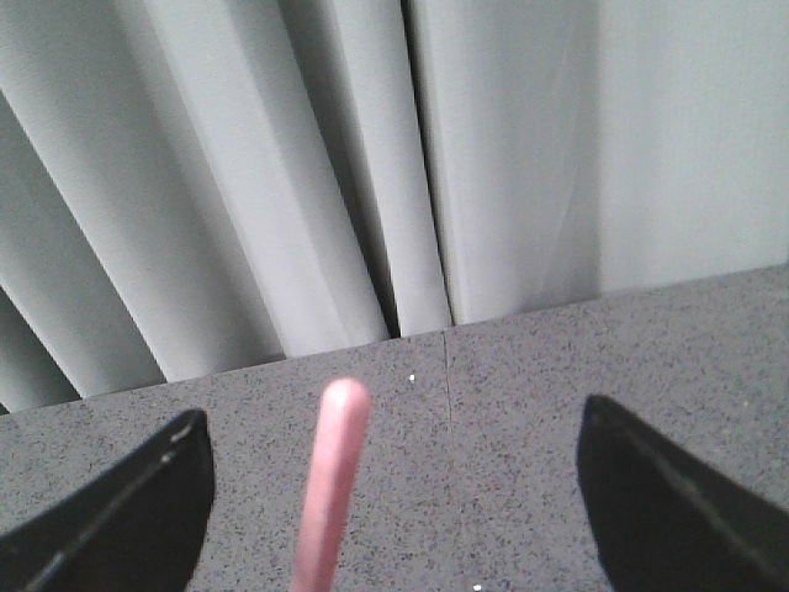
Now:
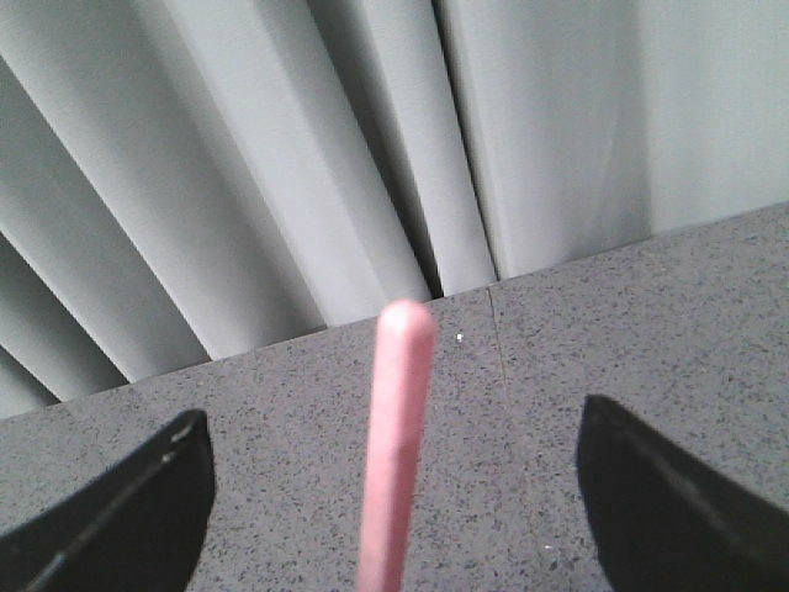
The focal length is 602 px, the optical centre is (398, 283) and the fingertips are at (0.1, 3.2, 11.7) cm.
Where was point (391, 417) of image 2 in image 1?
[326, 475]
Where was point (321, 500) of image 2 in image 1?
[263, 530]
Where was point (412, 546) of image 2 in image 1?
[347, 581]
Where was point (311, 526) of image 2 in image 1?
[251, 555]
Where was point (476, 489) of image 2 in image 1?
[414, 528]
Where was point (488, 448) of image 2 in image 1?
[429, 488]
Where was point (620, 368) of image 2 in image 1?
[558, 419]
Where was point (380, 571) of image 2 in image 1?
out of view
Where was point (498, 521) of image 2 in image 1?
[432, 560]
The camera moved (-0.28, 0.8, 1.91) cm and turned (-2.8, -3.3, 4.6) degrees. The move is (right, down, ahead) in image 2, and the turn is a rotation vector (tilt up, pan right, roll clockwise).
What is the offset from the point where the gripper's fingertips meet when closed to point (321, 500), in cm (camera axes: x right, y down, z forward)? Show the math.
In image 1: (263, 530)
Lens distortion: small
Corrected for the turn = (263, 530) rotated by (2.8, 3.3, -4.6) degrees = (320, 502)
Disparity in y = 502 - 500 = 2 px, too small to triangulate
Depth by eye ≈ 33.7 cm
Right of the camera = (x - centre x) * depth / focal length = (321 - 398) * 33.7 / 602 = -4.3 cm
Down from the camera = (y - centre y) * depth / focal length = (500 - 283) * 33.7 / 602 = 12.1 cm
Offset = (right, down, depth) - fingertips = (-4.3, 12.1, 33.7) - (0.1, 3.2, 11.7) = (-4.4, 8.9, 22.0) cm
Would the fingertips close on that exact spot? no
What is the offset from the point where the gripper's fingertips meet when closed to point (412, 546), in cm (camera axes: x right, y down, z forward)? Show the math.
In image 1: (347, 581)
Lens distortion: small
Corrected for the turn = (347, 581) rotated by (2.8, 3.3, -4.6) degrees = (405, 546)
Disparity in x = 405 - 412 = -7 px, too small to triangulate
Depth by eye ≈ 29.5 cm
Right of the camera = (x - centre x) * depth / focal length = (412 - 398) * 29.5 / 602 = 0.7 cm
Down from the camera = (y - centre y) * depth / focal length = (546 - 283) * 29.5 / 602 = 12.9 cm
Offset = (right, down, depth) - fingertips = (0.7, 12.9, 29.5) - (0.1, 3.2, 11.7) = (0.6, 9.7, 17.8) cm
Would the fingertips close on that exact spot? no
